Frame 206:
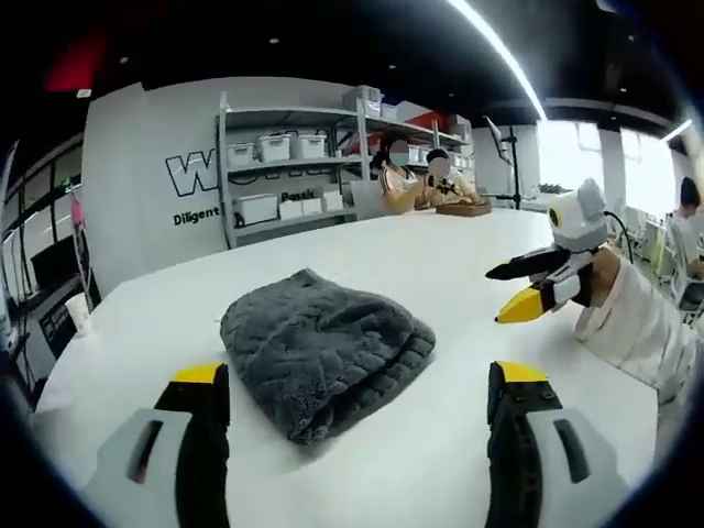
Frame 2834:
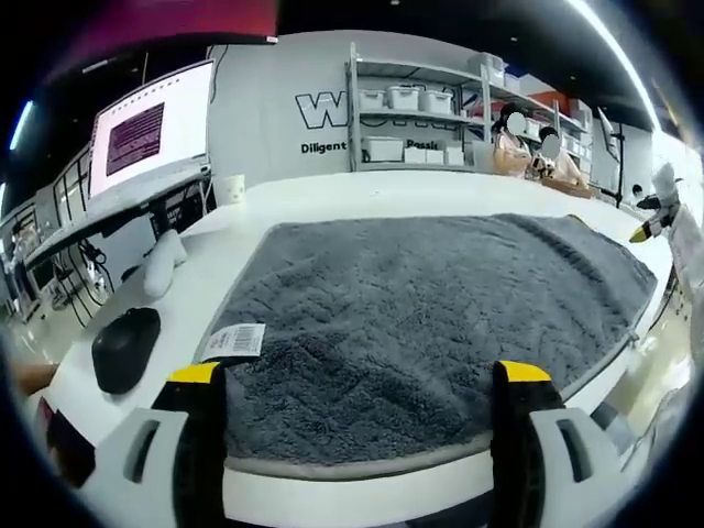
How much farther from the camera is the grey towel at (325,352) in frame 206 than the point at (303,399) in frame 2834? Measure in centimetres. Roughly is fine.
6 cm

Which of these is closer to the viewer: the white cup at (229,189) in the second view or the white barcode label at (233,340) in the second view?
the white barcode label

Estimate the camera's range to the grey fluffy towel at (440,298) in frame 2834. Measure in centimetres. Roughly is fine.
18 cm

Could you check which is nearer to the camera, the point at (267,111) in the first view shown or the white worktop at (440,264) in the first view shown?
the white worktop at (440,264) in the first view shown

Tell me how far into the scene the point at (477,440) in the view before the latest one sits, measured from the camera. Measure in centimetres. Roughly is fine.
12 cm

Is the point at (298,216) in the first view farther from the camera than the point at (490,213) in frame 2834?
yes

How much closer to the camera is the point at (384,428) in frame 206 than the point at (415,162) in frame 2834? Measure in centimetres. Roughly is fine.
217 cm

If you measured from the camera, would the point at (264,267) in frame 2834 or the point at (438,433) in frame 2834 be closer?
the point at (438,433) in frame 2834

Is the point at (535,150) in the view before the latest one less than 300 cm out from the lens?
no

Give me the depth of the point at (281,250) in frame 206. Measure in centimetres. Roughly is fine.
75 cm

